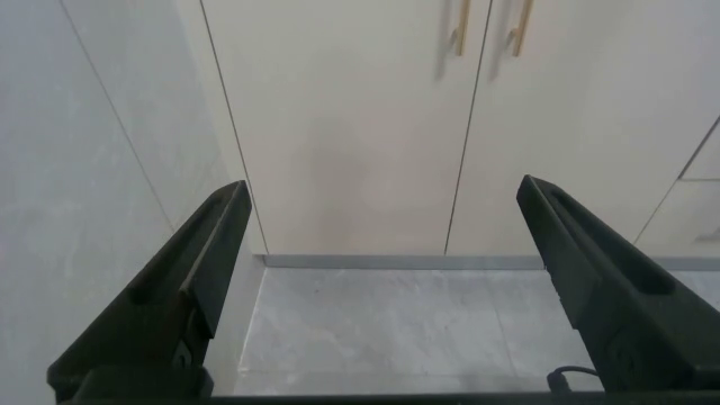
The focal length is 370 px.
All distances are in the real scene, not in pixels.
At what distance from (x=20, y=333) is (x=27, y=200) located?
0.110 meters

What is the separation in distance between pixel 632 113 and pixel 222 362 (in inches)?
32.19

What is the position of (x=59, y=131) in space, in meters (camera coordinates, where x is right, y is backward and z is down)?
(-0.273, -0.332, -0.069)

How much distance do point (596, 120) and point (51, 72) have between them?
72.4 centimetres

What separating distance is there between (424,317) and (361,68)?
1.781ft

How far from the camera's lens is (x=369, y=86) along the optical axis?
0.558m

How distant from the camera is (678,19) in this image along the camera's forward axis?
1.635 feet

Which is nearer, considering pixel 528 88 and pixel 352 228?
pixel 528 88

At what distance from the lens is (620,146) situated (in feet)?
2.060

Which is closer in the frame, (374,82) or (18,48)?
(18,48)

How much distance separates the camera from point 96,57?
1.214 ft

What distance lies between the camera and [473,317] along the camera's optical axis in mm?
805

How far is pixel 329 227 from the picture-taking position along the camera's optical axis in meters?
0.749

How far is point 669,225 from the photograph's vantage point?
75.2cm

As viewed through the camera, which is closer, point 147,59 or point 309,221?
point 147,59

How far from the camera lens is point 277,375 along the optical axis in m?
0.705

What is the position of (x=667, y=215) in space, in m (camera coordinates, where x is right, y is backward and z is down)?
(0.636, -0.733, 0.019)

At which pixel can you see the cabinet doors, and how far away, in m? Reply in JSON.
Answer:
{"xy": [350, 124], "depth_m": 0.600}
